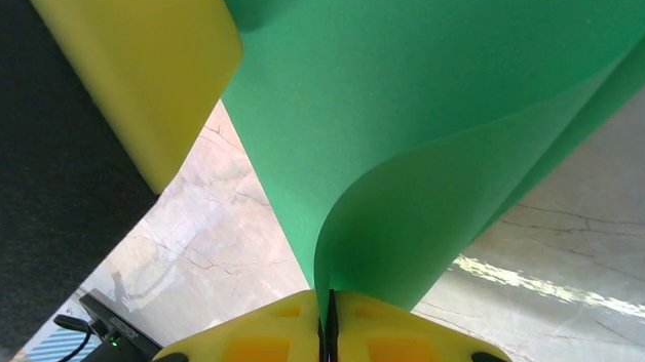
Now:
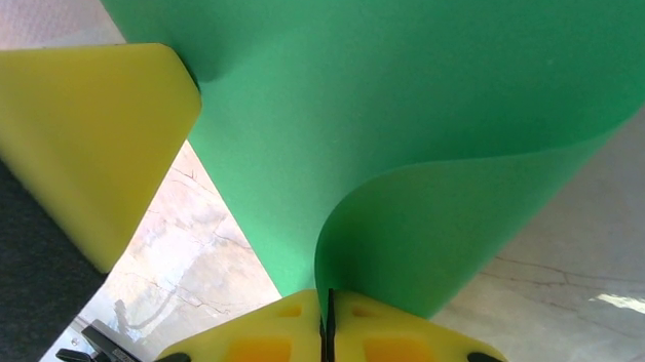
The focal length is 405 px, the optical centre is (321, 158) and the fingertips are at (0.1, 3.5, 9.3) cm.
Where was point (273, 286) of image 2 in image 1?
[288, 244]
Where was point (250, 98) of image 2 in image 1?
[288, 48]
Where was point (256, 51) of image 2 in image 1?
out of view
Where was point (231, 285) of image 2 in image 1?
[245, 244]
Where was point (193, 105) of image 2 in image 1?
[235, 53]
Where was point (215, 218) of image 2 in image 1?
[236, 175]
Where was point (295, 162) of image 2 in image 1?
[328, 113]
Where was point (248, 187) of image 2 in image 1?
[275, 140]
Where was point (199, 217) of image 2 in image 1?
[220, 174]
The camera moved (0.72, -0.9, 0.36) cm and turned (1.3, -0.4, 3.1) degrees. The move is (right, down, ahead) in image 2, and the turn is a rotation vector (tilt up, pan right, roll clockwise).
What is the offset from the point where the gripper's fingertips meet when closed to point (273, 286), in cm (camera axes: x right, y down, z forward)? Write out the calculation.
Same point in image 1: (288, 244)
Lens distortion: small
With the camera's turn undone = (288, 244) rotated by (-1.3, 0.4, -3.1) degrees = (296, 255)
Shift in y = 255 - 286 = -31 px
Pixels from centre = 255 - 158 = 97 px
Depth = (focal length × move down - pixels from centre × move ahead) / shift = (405 × (-0.9) - 97 × 0.36) / (-31) = (-364.5 - 34.92) / (-31) = -399.42 / (-31) = 12.9 cm
Right of the camera = (x - centre x) × depth / focal length = (273 - 321) × 12.9 / 405 = -1.5 cm
Down from the camera = (y - centre y) × depth / focal length = (286 - 158) × 12.9 / 405 = 4.1 cm
Offset = (right, down, depth) - fingertips = (-1.5, 4.1, 12.9) - (0.1, 3.5, 9.3) = (-1.6, 0.6, 3.6) cm
If I closed now, would that point be between the fingertips? no
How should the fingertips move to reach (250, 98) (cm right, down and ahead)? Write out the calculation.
Same point in image 1: (288, 48)
Lens distortion: small
With the camera's turn undone = (288, 48) rotated by (-1.3, 0.4, -3.1) degrees = (285, 60)
Shift in y = 60 - 98 = -38 px
Pixels from centre = 60 - 158 = -98 px
Depth = (focal length × move down - pixels from centre × move ahead) / shift = (405 × (-0.9) - (-98) × 0.36) / (-38) = (-364.5 - (-35.28)) / (-38) = -329.22 / (-38) = 8.7 cm
Right of the camera = (x - centre x) × depth / focal length = (250 - 321) × 8.7 / 405 = -1.5 cm
Down from the camera = (y - centre y) × depth / focal length = (98 - 158) × 8.7 / 405 = -1.3 cm
Offset = (right, down, depth) - fingertips = (-1.5, -1.3, 8.7) - (0.1, 3.5, 9.3) = (-1.6, -4.8, -0.6) cm
If I closed now, would that point be between the fingertips? no
